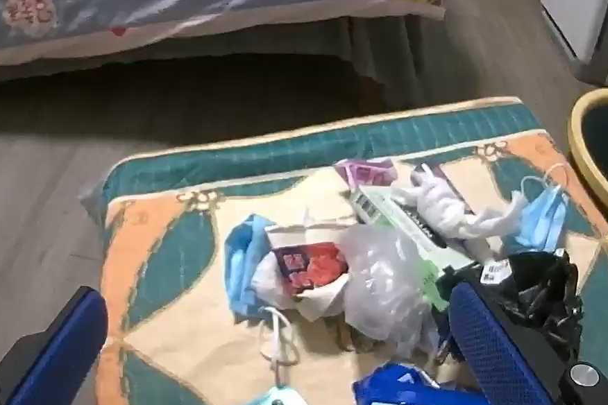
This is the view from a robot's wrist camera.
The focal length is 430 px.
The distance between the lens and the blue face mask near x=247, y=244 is 35.3 cm.
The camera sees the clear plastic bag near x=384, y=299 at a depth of 27.1 cm.
